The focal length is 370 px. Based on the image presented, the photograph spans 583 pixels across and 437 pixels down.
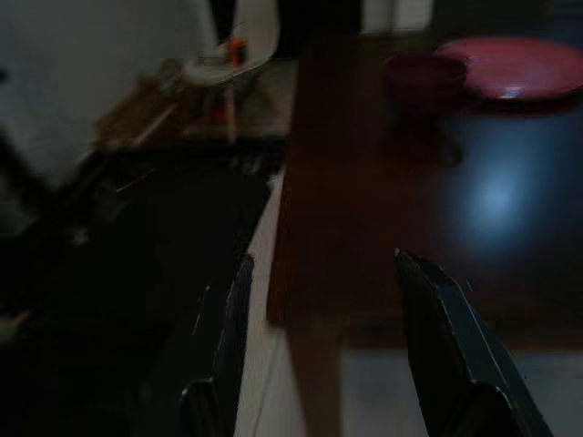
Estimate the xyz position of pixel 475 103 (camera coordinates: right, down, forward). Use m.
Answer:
(0.216, -0.138, 0.448)

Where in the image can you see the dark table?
(492, 195)

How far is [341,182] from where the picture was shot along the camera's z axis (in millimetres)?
364

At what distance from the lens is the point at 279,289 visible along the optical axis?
27.4 centimetres

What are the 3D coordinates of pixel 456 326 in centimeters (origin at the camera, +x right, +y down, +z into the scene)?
(3.2, 2.2, 7.5)

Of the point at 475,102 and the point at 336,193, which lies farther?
the point at 475,102

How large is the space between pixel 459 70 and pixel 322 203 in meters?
0.24

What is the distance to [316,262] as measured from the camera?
286 millimetres

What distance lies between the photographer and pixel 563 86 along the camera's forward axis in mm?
456

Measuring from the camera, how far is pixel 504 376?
0.216 ft

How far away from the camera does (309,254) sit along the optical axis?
0.967 feet

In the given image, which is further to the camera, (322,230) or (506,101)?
(506,101)

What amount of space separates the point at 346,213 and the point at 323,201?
0.03 m

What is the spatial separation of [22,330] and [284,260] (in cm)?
97.7

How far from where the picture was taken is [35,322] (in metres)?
0.96

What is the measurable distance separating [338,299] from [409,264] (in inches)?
6.28

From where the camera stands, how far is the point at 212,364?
0.07 m

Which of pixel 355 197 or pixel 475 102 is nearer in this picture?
pixel 355 197
